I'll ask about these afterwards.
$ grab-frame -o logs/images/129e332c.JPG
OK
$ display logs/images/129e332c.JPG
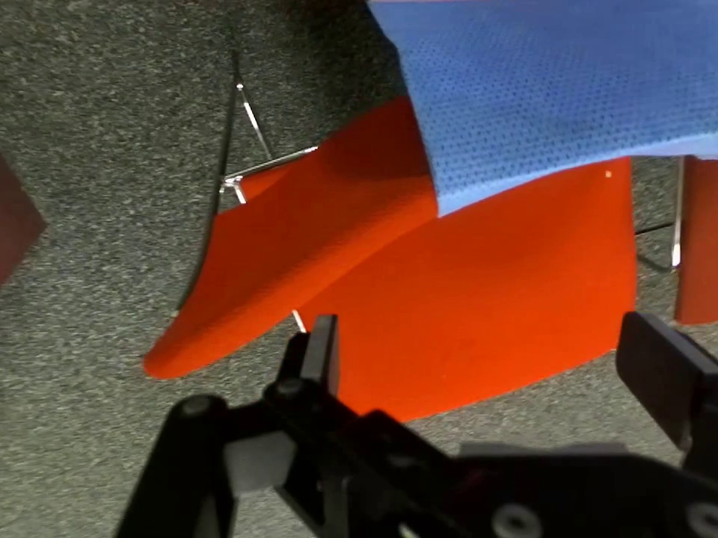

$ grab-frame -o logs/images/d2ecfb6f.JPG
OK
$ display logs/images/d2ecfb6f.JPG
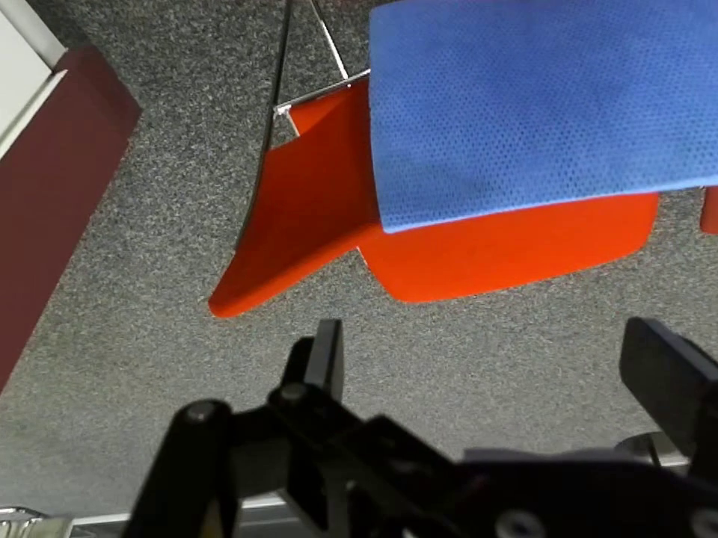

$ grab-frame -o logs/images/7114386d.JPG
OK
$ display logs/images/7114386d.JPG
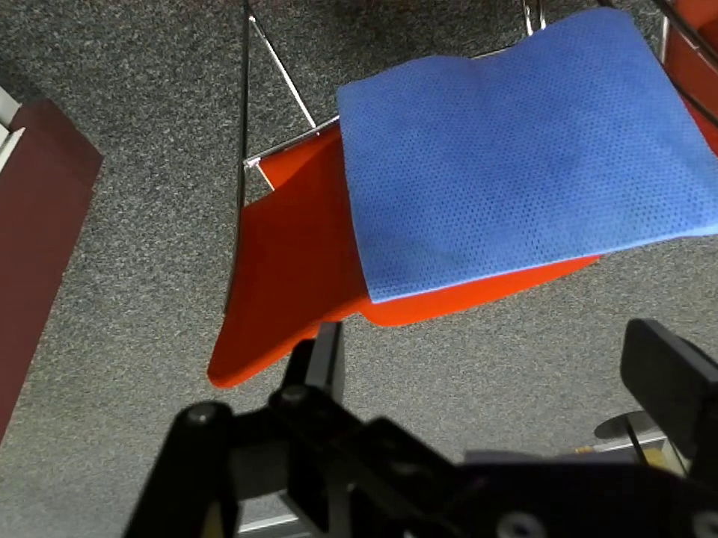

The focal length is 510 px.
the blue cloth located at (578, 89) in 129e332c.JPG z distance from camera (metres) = 0.224
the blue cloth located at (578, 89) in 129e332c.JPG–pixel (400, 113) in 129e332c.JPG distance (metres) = 0.207
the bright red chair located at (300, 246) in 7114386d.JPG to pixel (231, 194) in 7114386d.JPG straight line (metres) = 0.816
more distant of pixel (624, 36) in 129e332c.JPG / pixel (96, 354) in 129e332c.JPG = pixel (96, 354) in 129e332c.JPG
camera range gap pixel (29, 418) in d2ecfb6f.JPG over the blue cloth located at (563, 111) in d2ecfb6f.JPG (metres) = 2.060
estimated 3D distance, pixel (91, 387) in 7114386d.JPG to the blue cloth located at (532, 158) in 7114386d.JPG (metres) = 1.895
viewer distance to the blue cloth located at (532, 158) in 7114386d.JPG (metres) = 0.339
